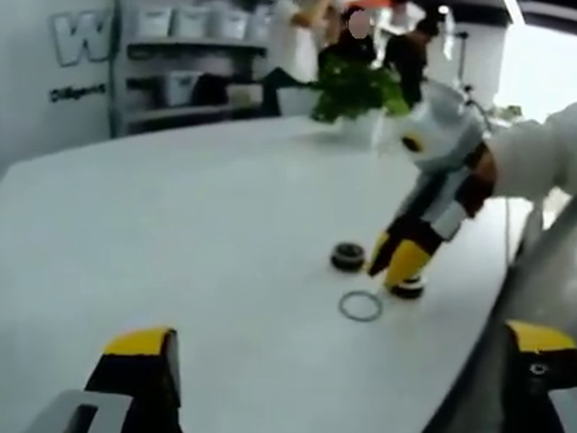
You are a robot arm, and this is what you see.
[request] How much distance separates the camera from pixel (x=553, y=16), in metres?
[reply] 2.514
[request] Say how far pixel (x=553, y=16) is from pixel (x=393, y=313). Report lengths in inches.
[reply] 219.7
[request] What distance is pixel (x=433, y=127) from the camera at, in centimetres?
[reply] 23.8
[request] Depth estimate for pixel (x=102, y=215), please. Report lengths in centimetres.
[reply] 45.9
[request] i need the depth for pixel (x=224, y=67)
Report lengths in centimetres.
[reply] 261.6
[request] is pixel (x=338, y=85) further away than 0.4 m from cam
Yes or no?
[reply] Yes
